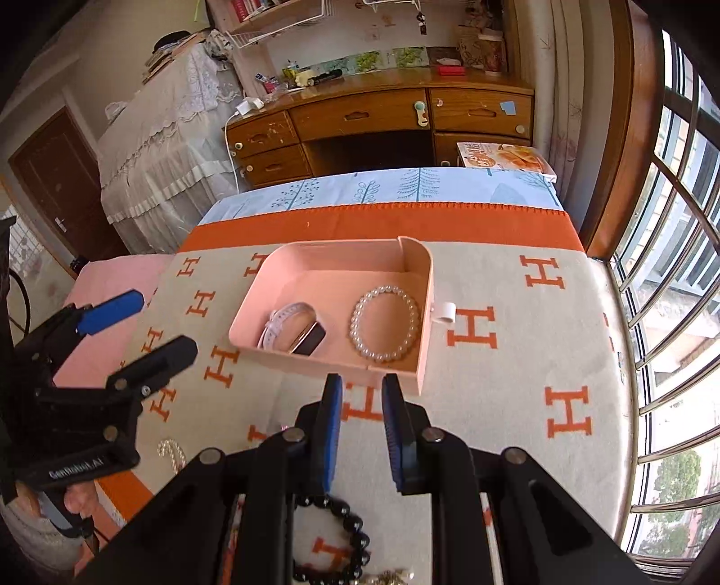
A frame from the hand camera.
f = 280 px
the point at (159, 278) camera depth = 671 millimeters
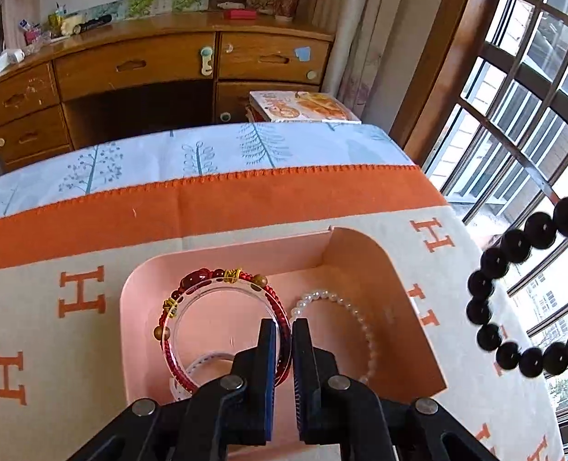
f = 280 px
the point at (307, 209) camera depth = 273 millimeters
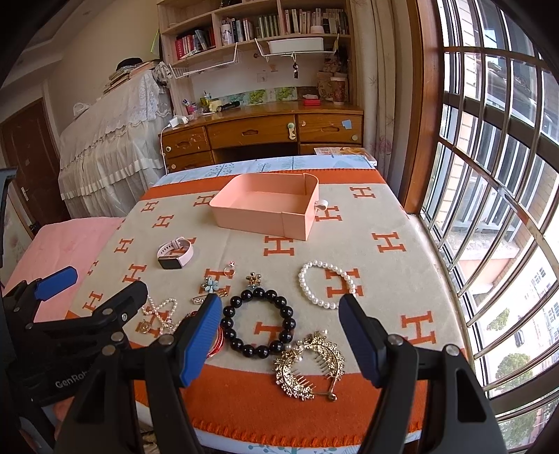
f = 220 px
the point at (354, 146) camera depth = 994 millimeters
